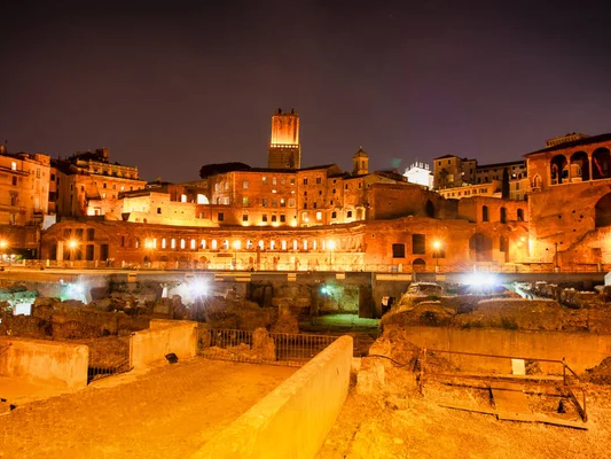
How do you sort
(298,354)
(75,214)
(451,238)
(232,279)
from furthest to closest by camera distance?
(75,214) → (451,238) → (232,279) → (298,354)

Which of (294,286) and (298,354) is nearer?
(298,354)

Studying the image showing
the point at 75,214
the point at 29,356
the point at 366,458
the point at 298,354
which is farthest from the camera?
the point at 75,214

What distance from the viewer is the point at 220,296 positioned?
35.2 m

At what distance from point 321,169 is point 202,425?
7083cm

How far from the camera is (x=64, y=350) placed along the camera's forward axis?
10.5 meters

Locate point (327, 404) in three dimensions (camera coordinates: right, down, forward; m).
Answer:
(0.39, 3.17, 7.85)

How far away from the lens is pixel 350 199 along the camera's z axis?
7228 centimetres

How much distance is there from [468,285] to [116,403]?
27297 millimetres

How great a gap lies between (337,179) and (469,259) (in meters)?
27.6

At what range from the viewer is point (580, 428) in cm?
926

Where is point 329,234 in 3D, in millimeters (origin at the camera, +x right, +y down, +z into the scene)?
(3552, 770, 64174)

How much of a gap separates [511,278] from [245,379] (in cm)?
2991

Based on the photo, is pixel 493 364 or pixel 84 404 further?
pixel 493 364

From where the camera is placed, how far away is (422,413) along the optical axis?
31.4 feet

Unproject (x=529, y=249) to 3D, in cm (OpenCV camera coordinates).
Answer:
(2901, 261, 5685)

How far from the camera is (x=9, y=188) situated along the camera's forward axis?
6201 centimetres

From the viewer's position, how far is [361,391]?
33.4 feet

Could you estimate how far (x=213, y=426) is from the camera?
7714 millimetres

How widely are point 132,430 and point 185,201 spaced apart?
71.8 meters

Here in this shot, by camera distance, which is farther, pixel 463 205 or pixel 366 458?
pixel 463 205

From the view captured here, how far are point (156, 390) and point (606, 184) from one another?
179ft

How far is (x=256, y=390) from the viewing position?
9.80 m
